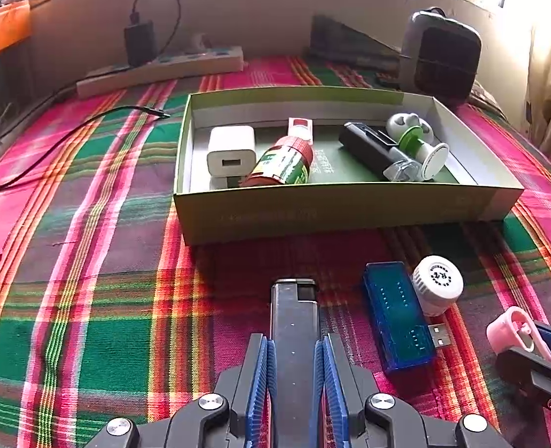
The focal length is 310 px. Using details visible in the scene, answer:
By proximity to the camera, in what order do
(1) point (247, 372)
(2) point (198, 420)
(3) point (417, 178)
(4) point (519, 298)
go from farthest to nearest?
(3) point (417, 178)
(4) point (519, 298)
(1) point (247, 372)
(2) point (198, 420)

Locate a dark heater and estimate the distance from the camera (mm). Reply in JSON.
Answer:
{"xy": [439, 54], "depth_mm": 321}

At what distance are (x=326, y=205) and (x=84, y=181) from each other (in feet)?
0.632

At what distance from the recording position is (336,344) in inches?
4.12

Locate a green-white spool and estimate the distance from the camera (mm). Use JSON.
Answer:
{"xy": [422, 151], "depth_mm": 211}

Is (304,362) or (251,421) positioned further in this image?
(304,362)

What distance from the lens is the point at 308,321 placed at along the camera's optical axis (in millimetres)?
122

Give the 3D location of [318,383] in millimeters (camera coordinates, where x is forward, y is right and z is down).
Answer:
(103, 16, 60)

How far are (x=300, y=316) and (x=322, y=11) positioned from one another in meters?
0.530

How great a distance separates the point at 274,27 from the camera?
459 millimetres

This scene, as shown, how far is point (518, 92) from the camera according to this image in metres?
0.533

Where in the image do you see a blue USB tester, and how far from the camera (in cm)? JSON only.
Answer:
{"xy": [397, 319], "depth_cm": 12.4}

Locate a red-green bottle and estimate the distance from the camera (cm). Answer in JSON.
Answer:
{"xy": [281, 165], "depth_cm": 16.4}

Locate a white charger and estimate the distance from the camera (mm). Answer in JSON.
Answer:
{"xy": [230, 158], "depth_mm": 199}

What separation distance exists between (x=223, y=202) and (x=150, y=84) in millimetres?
345

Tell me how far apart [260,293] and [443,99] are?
39.3 cm

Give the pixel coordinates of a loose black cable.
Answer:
(48, 152)

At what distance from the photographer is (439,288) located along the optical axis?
0.129 meters

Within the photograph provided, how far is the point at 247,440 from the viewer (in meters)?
0.064

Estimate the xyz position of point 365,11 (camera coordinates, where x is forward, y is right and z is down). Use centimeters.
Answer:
(44.2, 15.3, -39.3)

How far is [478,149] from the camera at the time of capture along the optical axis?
0.725ft

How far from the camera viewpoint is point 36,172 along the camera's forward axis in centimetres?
22.9

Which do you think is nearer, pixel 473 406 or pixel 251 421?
pixel 251 421
